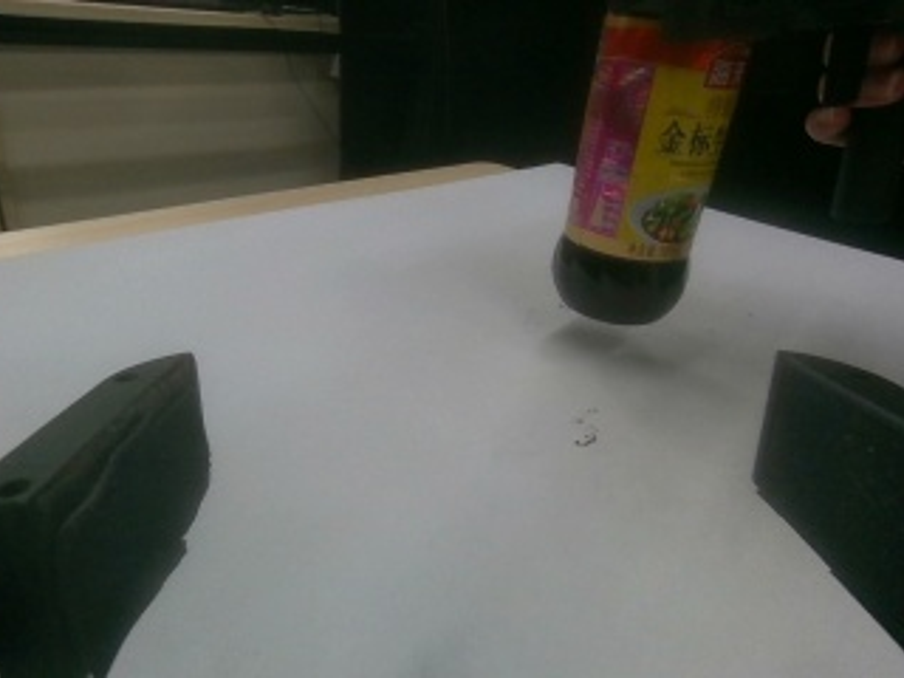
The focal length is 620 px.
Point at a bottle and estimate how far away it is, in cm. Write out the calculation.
Pixel: (665, 83)
Opposite edges: (579, 152), (708, 186)
Span in pixels = sqrt((708 - 579)^2 + (186 - 152)^2) = 133 px
Actual span ≈ 5.8 cm
Distance = focal length * actual span / span in pixels = 620 * 5.8 / 133 = 27.0 cm
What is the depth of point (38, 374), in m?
0.262
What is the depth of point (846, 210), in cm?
27.8
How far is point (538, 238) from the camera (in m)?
0.476
